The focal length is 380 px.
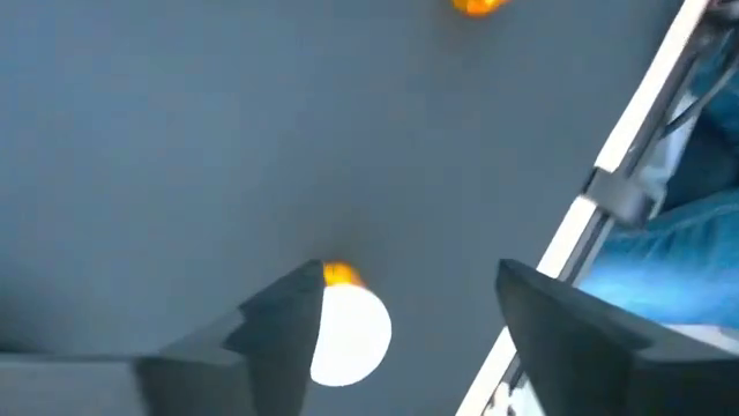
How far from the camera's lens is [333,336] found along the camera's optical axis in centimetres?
17.2

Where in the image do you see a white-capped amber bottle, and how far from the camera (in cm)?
[346,332], 17.3 cm

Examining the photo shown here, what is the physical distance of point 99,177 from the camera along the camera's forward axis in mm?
203

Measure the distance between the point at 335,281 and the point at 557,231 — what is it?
0.163 m

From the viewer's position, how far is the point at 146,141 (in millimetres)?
205

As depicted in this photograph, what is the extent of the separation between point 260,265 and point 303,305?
0.150 metres

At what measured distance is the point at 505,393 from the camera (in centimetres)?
26.6

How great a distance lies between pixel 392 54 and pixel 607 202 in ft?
0.593

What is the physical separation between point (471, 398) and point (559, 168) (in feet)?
0.570

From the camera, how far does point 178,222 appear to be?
21.3 cm

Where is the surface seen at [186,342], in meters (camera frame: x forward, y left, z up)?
(0.062, 0.031, -0.022)

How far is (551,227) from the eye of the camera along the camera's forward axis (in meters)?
0.260

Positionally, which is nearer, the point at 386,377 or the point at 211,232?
the point at 211,232

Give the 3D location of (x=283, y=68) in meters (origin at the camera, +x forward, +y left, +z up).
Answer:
(0.214, 0.051, 0.082)

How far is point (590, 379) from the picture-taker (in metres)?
0.066

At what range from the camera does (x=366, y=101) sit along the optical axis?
225 millimetres

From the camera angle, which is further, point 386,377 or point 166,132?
point 386,377

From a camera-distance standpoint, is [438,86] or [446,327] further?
[446,327]
